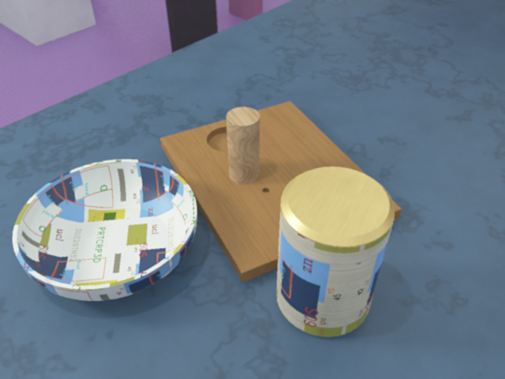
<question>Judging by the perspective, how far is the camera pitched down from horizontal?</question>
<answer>42°</answer>
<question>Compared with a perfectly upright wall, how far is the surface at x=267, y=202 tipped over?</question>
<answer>90°</answer>
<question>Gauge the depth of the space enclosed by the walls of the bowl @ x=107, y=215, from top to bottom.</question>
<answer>3.7 centimetres</answer>
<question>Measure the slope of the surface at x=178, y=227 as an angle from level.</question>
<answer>36°</answer>
